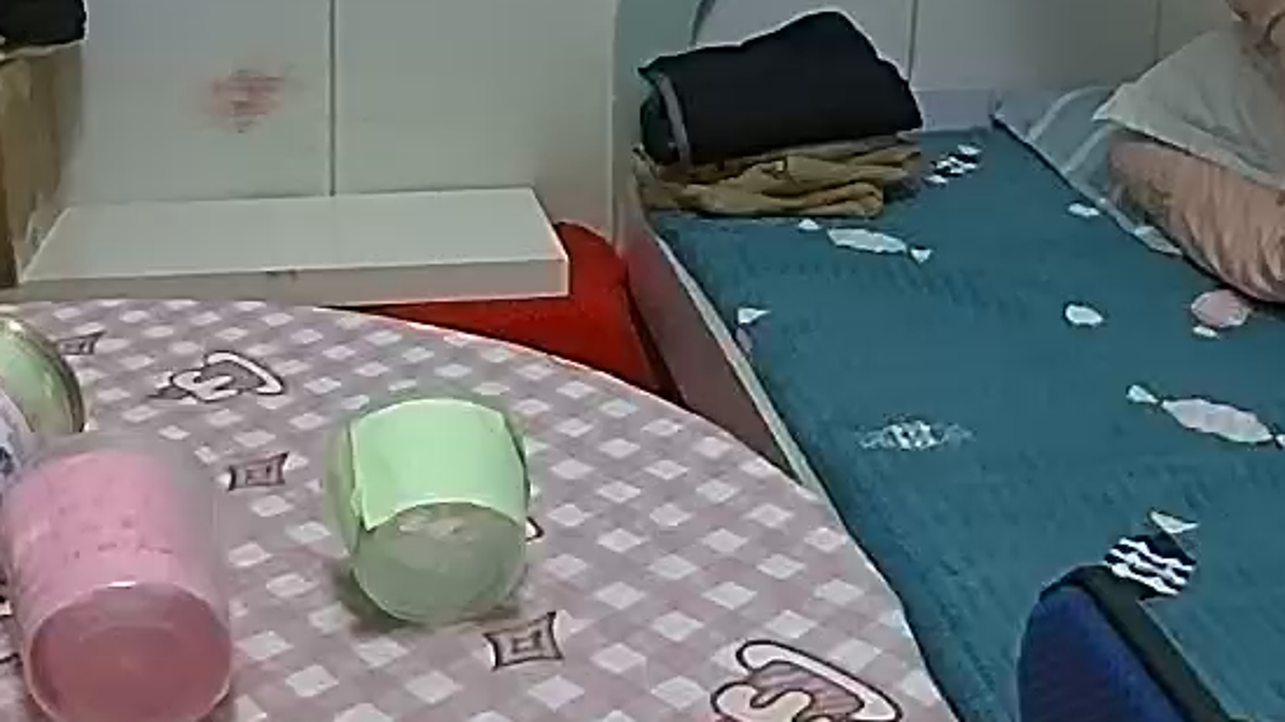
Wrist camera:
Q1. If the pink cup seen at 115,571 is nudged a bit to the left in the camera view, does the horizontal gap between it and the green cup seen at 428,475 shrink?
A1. no

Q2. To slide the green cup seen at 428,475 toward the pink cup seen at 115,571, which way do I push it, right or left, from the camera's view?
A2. left

